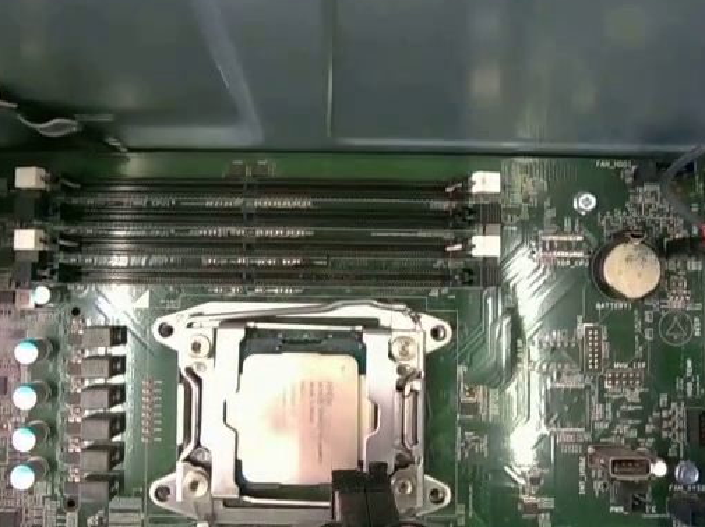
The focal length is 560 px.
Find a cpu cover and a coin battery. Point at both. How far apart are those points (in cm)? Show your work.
Cpu cover: at (208, 403), depth ≈ 18.5 cm
Coin battery: at (627, 266), depth ≈ 18.9 cm
Offset in the image plane ≈ 15.0 cm
Depth offset = 18.9 - 18.5 = 0.4 cm
Distance = √(offset in the image plane² + depth offset²) = √(15.0² + 0.4²) = 15.0 cm
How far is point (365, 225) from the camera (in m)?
0.192
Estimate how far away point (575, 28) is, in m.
0.109
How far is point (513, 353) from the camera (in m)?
0.193
